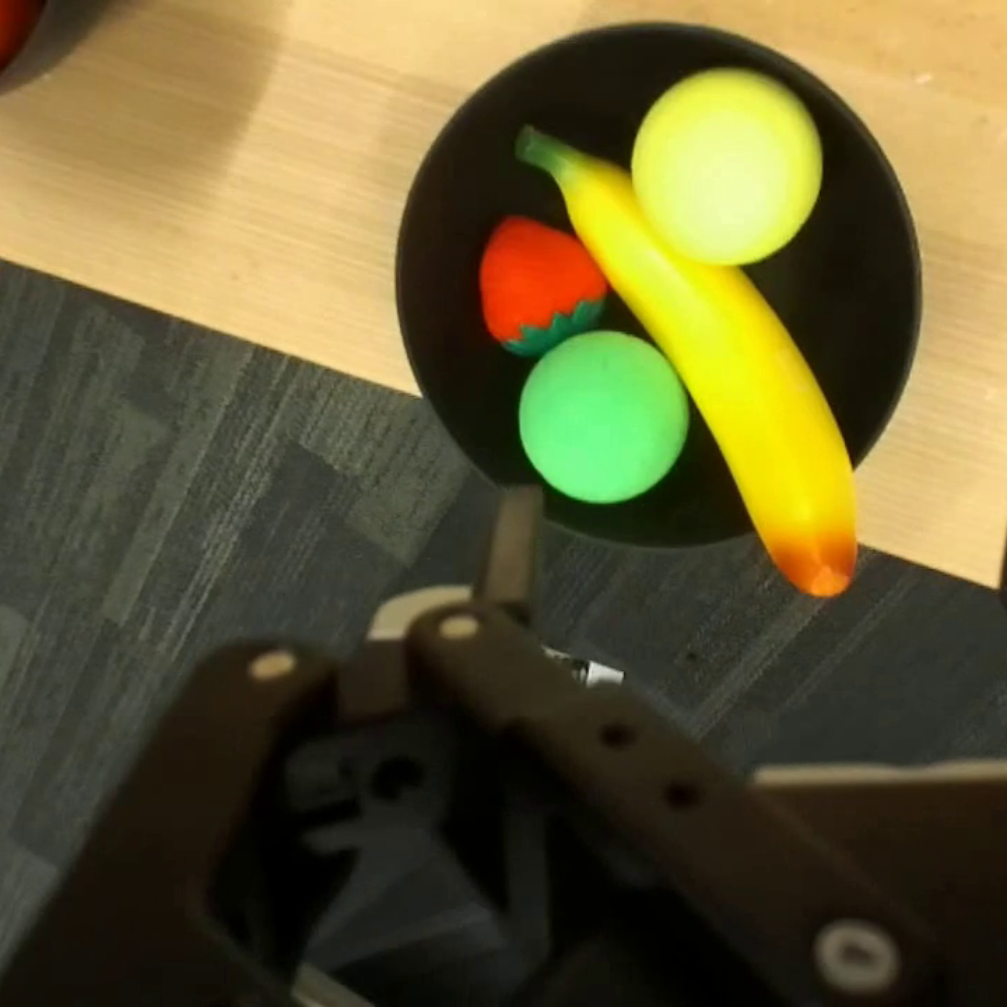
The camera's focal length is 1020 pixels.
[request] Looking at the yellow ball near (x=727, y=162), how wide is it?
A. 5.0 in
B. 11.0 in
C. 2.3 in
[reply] C. 2.3 in
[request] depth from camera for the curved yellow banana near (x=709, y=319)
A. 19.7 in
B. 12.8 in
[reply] B. 12.8 in
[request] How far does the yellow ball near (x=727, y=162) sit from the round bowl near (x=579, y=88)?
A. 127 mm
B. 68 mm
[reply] B. 68 mm
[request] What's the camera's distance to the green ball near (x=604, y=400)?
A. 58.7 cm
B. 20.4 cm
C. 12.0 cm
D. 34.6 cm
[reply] D. 34.6 cm
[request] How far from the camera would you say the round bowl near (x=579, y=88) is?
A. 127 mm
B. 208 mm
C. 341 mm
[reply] C. 341 mm
